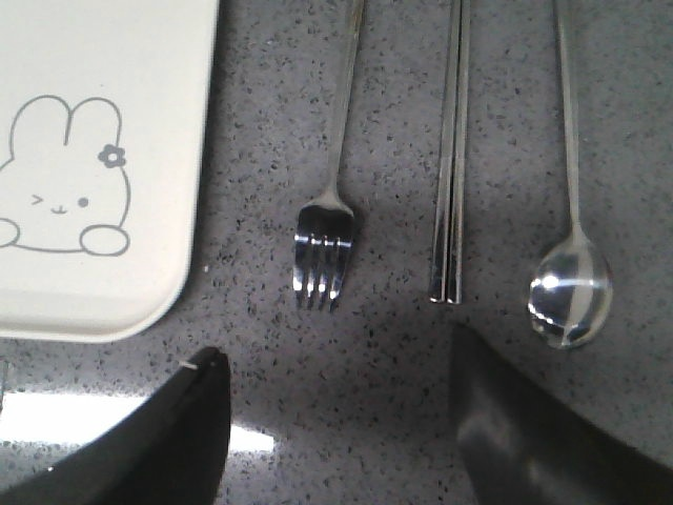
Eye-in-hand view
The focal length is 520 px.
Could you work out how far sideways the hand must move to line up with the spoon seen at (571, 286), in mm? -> right: 102 millimetres
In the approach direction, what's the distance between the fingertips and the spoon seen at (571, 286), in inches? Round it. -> 4 inches
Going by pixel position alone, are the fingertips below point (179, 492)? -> no
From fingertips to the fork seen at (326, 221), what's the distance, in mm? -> 109 millimetres
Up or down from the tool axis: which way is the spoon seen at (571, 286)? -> down
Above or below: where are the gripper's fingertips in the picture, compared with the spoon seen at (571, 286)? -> below
